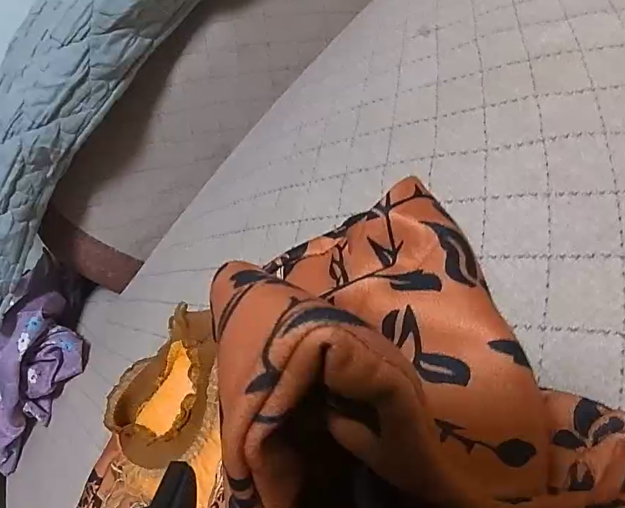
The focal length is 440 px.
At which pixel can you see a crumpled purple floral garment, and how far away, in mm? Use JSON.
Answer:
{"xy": [33, 366], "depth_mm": 504}

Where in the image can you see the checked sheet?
(619,102)

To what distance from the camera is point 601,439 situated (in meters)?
0.113

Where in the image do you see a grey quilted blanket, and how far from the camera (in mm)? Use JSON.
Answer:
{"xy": [91, 59], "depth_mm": 384}

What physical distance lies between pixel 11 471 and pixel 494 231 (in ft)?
2.818

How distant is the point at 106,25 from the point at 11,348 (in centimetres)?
43.8

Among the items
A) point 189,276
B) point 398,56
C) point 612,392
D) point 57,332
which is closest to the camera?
point 612,392

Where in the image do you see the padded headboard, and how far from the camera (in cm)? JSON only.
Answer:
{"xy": [233, 59], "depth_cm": 45.4}

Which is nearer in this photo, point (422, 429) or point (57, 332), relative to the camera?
point (422, 429)

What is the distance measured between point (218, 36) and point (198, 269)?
0.263 m

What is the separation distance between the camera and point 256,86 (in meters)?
0.474

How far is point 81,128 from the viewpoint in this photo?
41.5 cm

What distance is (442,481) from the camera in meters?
0.084

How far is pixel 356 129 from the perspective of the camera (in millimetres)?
315

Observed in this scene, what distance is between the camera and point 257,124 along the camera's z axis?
1.539 feet

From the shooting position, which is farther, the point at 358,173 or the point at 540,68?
the point at 358,173

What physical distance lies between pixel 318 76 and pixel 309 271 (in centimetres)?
25.3

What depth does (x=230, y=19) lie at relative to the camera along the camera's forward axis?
431 millimetres

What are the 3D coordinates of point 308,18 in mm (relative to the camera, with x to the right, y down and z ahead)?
(2, -268, 446)

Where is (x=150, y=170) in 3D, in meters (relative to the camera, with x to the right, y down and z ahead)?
(-0.190, -0.107, 0.502)

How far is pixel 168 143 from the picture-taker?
0.489 metres
